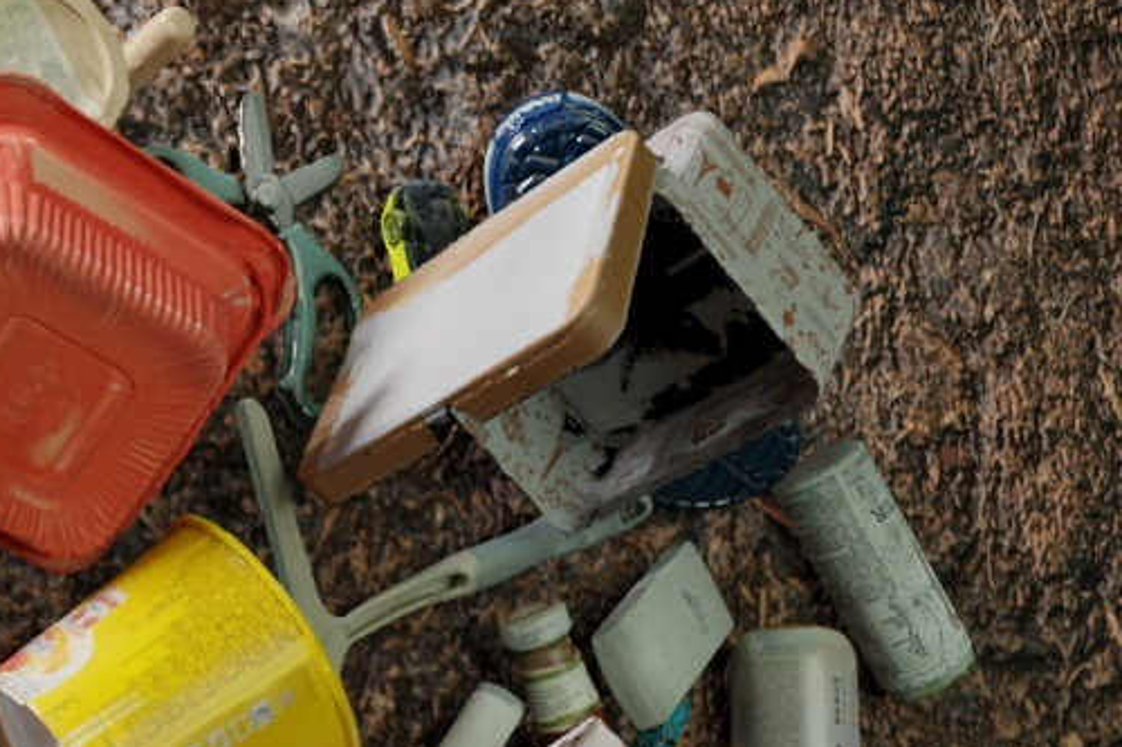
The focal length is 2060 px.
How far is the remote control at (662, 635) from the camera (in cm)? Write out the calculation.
Opposite edges: (712, 576), (613, 696)
Physical size across the line of sight ≈ 8.0 cm
Size in pixels = √((712 - 613)² + (696 - 576)²) = 156 px
Distance = focal length · physical size / size in pixels = 2060 · 8.0 / 156 = 105.6 cm
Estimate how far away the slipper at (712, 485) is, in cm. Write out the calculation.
Opposite edges: (524, 99), (750, 500)
Physical size across the line of sight ≈ 24.1 cm
Size in pixels = √((750 - 524)² + (500 - 99)²) = 460 px
Distance = focal length · physical size / size in pixels = 2060 · 24.1 / 460 = 107.9 cm
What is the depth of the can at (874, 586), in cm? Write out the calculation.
Opposite edges: (809, 454), (941, 691)
Physical size across the line of sight ≈ 15.5 cm
Size in pixels = √((941 - 809)² + (691 - 454)²) = 271 px
Distance = focal length · physical size / size in pixels = 2060 · 15.5 / 271 = 117.8 cm
